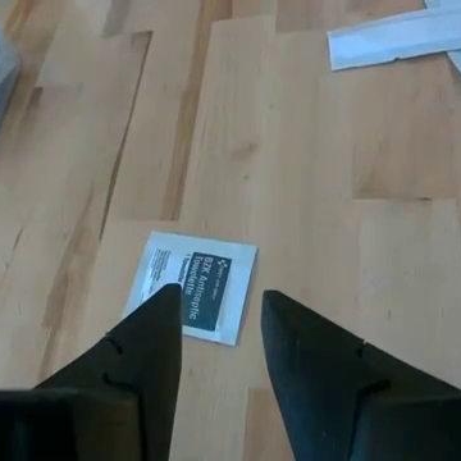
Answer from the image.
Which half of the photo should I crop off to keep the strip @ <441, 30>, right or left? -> left
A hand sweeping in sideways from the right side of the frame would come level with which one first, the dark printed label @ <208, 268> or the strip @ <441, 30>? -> the strip
